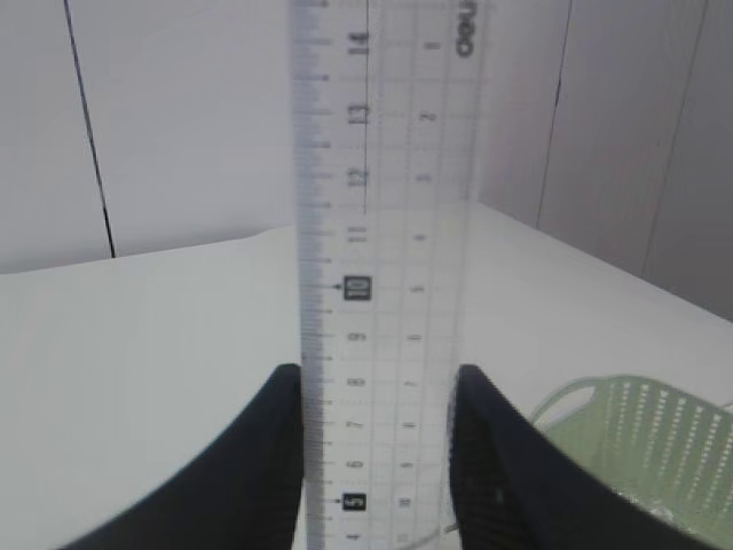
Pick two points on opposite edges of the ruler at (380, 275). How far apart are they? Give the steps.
Real size: about 3.0 cm
Opposite edges: (300, 275), (463, 275)
Size in the image = 463 - 300 = 163 px
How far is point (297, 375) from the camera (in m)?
0.112
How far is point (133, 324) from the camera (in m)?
0.633
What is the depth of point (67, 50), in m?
0.696
